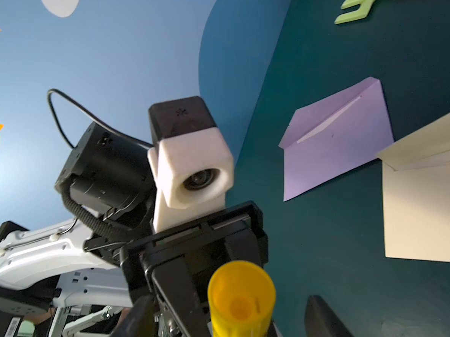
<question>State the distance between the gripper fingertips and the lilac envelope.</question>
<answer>37.7 cm</answer>
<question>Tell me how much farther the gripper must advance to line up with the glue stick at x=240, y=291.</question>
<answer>0.7 cm</answer>
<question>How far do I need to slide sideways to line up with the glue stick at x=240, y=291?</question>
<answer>0.2 cm to the right</answer>
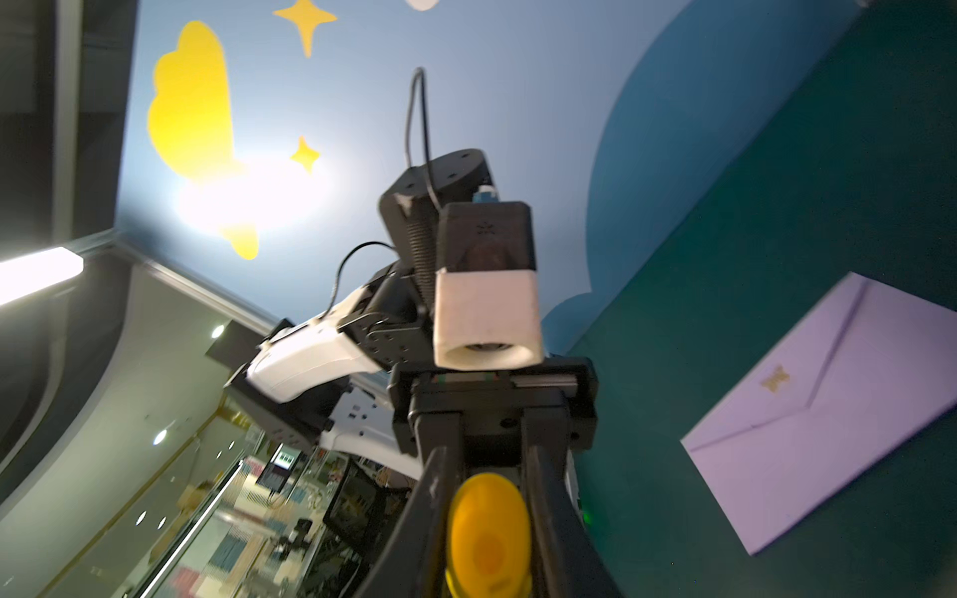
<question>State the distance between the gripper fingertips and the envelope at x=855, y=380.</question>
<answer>33.7 cm</answer>
